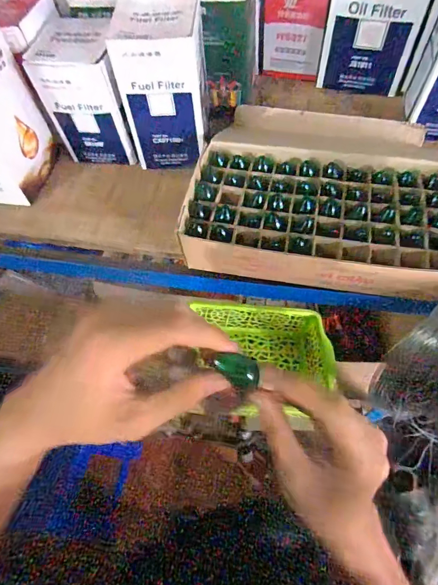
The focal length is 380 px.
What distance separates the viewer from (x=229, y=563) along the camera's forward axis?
0.37m

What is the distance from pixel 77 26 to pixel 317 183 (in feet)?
1.06

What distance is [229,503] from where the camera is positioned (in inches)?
15.30

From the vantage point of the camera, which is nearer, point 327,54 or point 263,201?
point 263,201

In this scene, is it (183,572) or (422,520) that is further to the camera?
(422,520)

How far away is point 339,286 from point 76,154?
36.5 centimetres

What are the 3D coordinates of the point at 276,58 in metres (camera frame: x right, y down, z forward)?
(0.084, -0.338, 0.539)

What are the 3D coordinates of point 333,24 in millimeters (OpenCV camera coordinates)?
(144, -338, 467)

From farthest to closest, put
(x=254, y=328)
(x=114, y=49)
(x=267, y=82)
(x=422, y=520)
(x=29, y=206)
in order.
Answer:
(x=422, y=520) → (x=254, y=328) → (x=267, y=82) → (x=29, y=206) → (x=114, y=49)

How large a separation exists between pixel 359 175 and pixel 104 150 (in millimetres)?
308

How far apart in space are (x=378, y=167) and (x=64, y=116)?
0.36 meters

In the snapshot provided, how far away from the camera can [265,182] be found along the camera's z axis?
1.294ft

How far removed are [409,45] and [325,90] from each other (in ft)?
0.37

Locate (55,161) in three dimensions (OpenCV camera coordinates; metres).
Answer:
(-0.213, -0.171, 0.494)

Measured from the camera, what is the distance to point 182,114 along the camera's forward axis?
419mm

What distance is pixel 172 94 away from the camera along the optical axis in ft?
1.31

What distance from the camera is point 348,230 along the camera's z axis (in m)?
0.36

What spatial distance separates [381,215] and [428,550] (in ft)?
3.92

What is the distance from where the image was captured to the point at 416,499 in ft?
3.73

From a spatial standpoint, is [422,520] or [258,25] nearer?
[258,25]

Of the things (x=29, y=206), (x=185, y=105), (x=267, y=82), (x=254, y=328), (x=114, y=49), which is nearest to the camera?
(x=114, y=49)

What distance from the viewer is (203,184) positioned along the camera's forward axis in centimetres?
39.8

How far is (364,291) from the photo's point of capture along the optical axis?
34.8 centimetres
